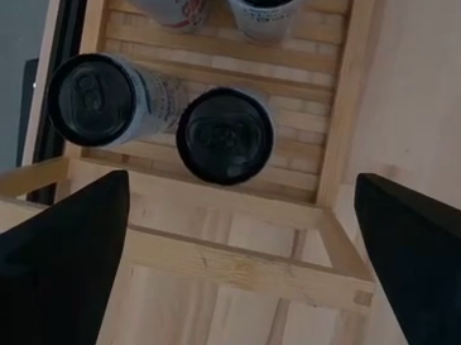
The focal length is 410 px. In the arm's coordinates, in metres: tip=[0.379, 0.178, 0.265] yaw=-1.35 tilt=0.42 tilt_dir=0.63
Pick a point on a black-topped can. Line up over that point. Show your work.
Black-topped can: pixel (226, 130)
Spot straight below the gripper: (280, 154)
Offset right in the picture ≈ -0.024 m
Offset up in the picture ≈ 0.019 m
Picture right, in the arm's axes = (cos(yaw), sin(yaw)) = (cos(-1.35), sin(-1.35)) = (0.219, -0.976)
Picture up, in the arm's axes = (-sin(yaw), cos(yaw)) = (0.976, 0.219)
Move = offset right × picture right + offset up × picture up = -0.024 × (0.219, -0.976) + 0.019 × (0.976, 0.219) = (0.013, 0.028) m
Goal = tip + move = (0.379, 0.178) + (0.013, 0.028) = (0.392, 0.206) m
Distance to move = √(0.013² + 0.028²) = 0.031 m
Lined up before the move (within 0.02 m)? 0.031 ≥ 0.02, so no
